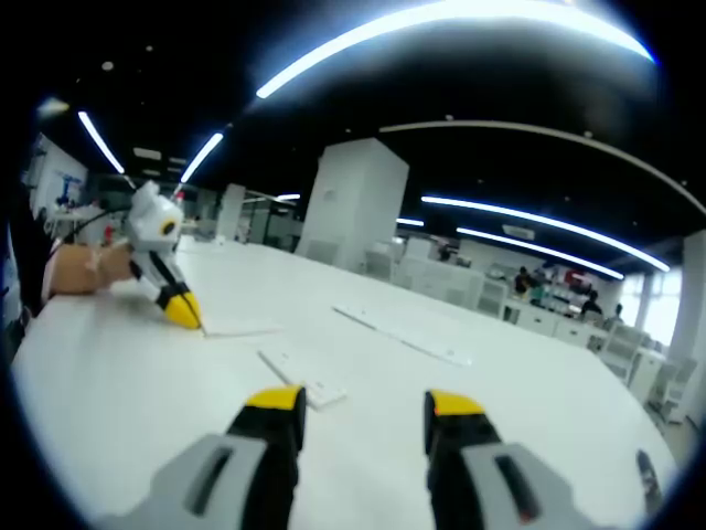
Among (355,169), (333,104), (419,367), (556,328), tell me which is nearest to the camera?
(419,367)

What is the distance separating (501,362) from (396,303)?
0.347 metres

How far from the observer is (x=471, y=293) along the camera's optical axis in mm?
1013

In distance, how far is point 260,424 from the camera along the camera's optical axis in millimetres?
66

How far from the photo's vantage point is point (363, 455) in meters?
0.123

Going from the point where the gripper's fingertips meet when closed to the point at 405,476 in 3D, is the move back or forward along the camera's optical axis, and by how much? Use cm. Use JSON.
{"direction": "back", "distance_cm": 2.1}

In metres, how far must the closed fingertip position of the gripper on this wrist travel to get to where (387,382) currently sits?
0.113

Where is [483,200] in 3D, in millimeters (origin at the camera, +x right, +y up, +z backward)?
(2419, 1551, -3905)

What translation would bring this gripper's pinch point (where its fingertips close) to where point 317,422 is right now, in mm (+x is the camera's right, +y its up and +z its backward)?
(-43, -51, -20)

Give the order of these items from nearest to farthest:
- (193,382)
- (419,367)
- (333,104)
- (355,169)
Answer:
(193,382) < (419,367) < (333,104) < (355,169)

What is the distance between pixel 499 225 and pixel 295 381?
4.835m

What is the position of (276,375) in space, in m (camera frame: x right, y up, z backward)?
(-0.078, -0.090, -0.193)

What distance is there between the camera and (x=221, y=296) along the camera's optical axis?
0.354 meters

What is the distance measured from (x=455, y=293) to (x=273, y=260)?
851 mm

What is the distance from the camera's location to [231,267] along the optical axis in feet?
1.969

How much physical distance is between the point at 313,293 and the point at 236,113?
365.7cm

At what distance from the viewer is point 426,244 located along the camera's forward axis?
8.797 ft

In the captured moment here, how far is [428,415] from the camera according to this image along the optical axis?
89 millimetres

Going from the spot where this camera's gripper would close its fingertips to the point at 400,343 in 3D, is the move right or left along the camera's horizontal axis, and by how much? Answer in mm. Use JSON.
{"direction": "right", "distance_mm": 51}

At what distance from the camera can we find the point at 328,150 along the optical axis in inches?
131.82

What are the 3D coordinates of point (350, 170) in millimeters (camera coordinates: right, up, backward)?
(-145, 1564, -3075)

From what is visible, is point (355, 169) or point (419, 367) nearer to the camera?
point (419, 367)

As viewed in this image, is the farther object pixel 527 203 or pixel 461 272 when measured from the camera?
pixel 527 203

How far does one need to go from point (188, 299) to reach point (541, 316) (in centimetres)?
245.4

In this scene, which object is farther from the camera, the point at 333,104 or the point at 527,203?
the point at 527,203

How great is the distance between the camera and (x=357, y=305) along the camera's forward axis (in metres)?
0.511

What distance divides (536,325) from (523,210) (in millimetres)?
3015
